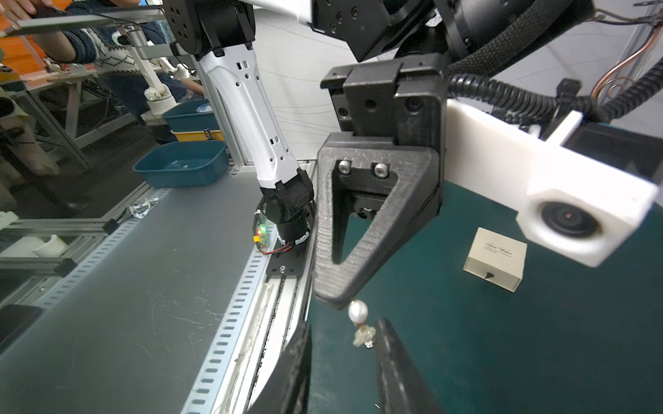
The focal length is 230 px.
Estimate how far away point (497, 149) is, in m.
0.107
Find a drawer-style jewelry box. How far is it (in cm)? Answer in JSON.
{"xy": [497, 258], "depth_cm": 40.9}
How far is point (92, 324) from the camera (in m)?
0.399
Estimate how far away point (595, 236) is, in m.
0.091
